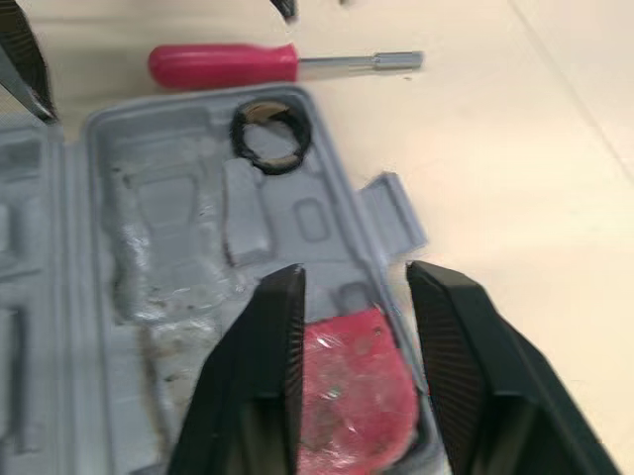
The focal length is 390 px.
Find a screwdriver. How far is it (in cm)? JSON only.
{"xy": [179, 66], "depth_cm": 23.1}
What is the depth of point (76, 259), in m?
0.170
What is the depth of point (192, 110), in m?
0.217
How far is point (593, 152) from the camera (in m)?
0.264
